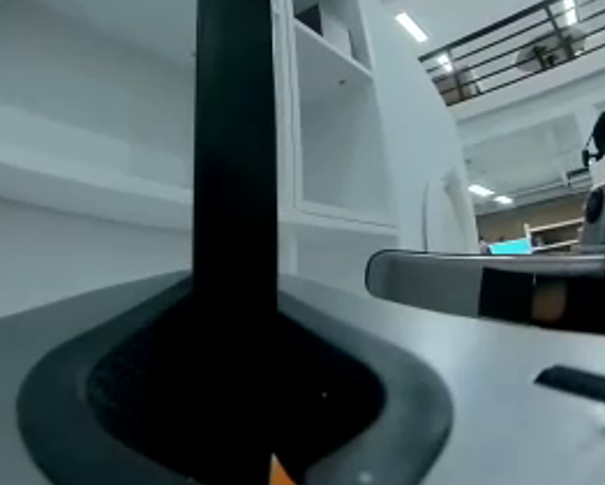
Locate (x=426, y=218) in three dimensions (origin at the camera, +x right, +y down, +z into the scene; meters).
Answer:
(0.502, -0.081, 1.465)

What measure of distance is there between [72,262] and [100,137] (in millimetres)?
197

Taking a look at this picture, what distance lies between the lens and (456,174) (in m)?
1.673

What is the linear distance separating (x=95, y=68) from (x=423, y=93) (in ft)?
5.813

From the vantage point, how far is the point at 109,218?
482mm

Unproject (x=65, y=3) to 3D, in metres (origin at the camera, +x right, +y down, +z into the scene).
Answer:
(-0.364, -0.348, 0.366)

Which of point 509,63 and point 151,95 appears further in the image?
point 509,63

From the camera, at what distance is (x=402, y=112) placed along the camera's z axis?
4.880 ft

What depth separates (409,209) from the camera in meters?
1.365

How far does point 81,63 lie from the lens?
1.410 feet

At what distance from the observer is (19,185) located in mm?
280

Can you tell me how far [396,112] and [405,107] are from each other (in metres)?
0.132

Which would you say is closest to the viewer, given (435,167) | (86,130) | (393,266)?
(393,266)

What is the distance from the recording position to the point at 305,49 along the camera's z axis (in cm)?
56.8

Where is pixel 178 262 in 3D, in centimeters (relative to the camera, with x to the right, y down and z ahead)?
(-20.5, 4.1, 58.8)

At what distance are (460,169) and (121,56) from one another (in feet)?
6.762

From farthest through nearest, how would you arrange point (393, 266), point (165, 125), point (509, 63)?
point (509, 63), point (165, 125), point (393, 266)

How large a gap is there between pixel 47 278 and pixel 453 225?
1734 mm

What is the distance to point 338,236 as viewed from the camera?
65.2 cm

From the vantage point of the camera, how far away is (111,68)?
0.473 meters

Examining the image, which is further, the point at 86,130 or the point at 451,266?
the point at 86,130

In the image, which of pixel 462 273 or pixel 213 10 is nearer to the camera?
pixel 213 10

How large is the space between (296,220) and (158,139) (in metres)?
0.294
